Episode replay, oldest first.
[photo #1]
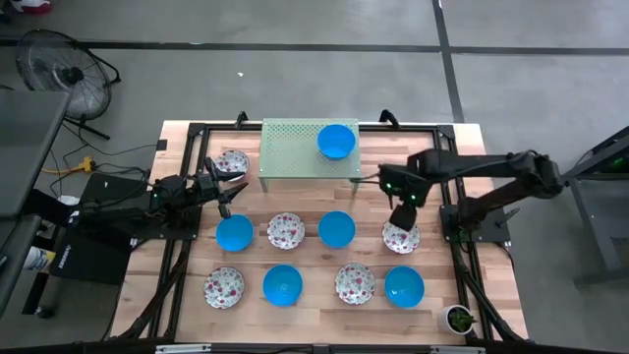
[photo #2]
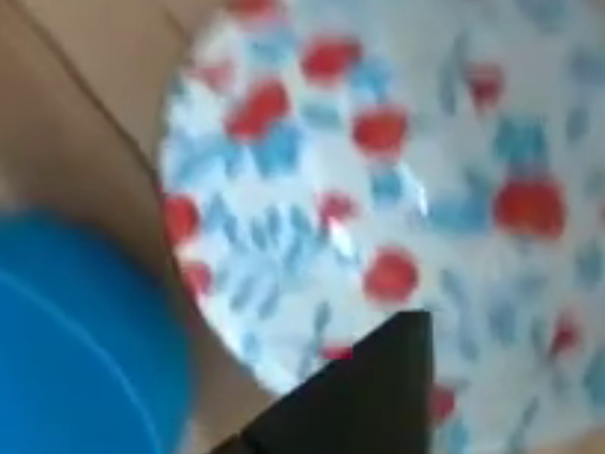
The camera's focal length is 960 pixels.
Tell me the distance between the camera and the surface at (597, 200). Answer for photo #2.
Close to 18.9 centimetres.

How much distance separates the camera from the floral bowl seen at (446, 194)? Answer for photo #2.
It's roughly 19.1 centimetres from the lens.

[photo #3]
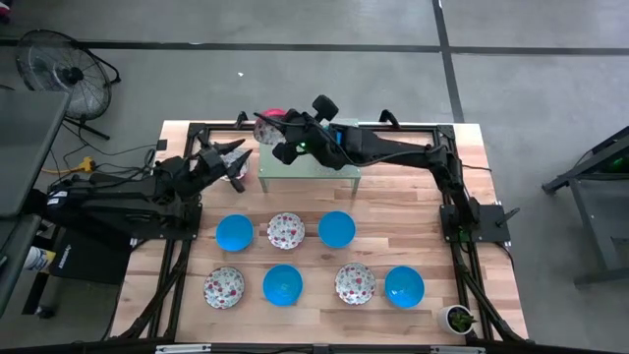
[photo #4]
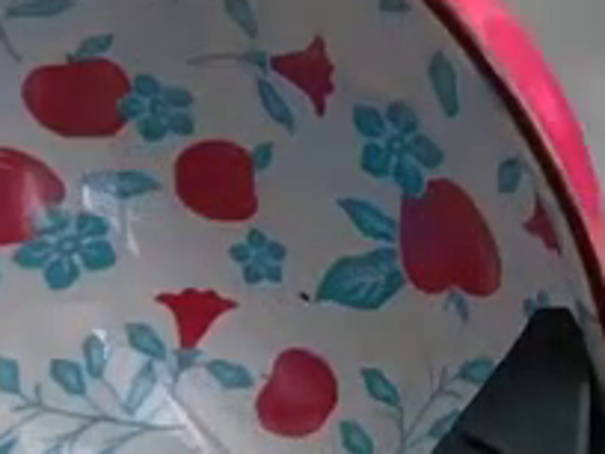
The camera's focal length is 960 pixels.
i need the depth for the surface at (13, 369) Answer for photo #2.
About 32.6 centimetres from the camera.

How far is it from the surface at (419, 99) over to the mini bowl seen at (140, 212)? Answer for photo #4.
Just about 5.6 centimetres.

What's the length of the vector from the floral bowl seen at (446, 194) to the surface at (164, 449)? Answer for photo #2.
I'd say 12.9 centimetres.

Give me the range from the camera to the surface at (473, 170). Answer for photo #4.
Roughly 12.9 centimetres.

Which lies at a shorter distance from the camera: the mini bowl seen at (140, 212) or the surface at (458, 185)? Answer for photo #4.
The surface at (458, 185) is nearer the lens.

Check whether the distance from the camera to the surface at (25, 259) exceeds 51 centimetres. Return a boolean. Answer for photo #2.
False

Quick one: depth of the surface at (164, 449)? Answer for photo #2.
The surface at (164, 449) sits about 27.9 centimetres away.

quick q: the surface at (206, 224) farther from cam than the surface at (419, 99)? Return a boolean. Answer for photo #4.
True

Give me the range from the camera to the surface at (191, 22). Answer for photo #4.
I'd say 14.2 centimetres.

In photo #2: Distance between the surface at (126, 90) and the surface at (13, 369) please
roughly 10.6 centimetres

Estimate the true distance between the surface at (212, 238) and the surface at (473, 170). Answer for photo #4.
~5.2 centimetres

